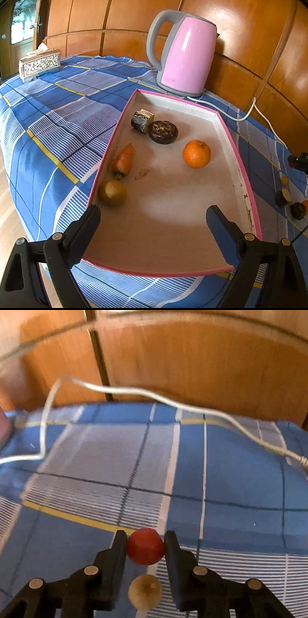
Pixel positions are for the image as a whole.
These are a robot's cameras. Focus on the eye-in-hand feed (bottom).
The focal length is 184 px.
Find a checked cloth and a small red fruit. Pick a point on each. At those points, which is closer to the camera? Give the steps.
Checked cloth: pixel (238, 469), depth ≈ 18.3 cm
Small red fruit: pixel (145, 545), depth ≈ 10.6 cm
Compare the depths: 10.6 < 18.3
Closer to the camera: small red fruit
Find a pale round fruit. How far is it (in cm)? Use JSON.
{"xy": [144, 591], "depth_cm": 11.8}
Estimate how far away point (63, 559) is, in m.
0.15
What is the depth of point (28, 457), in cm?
23.4
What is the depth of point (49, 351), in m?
0.24
